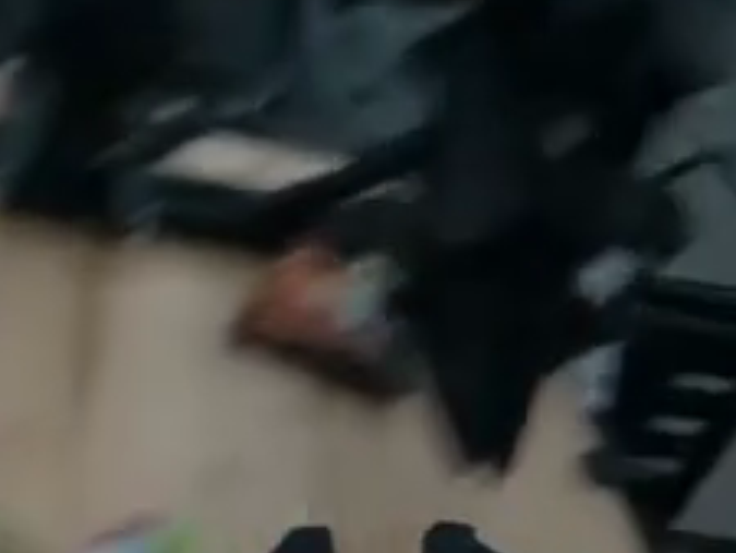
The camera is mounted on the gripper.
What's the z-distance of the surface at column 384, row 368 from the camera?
Roughly 69.4 centimetres from the viewpoint.
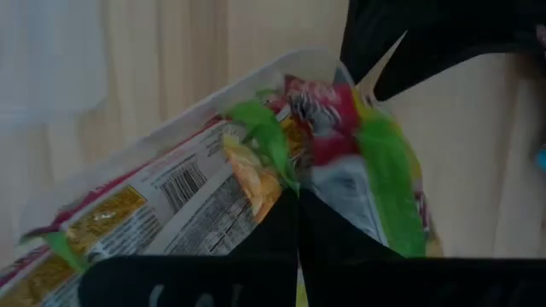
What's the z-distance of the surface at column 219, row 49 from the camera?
Roughly 21.7 centimetres from the viewpoint.
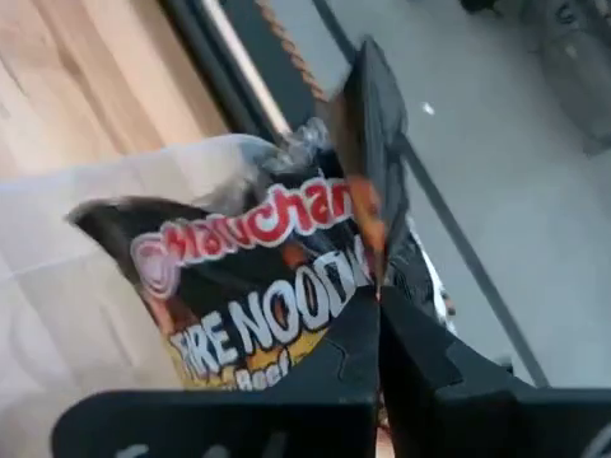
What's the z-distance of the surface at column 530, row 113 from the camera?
Roughly 198.1 centimetres from the viewpoint.
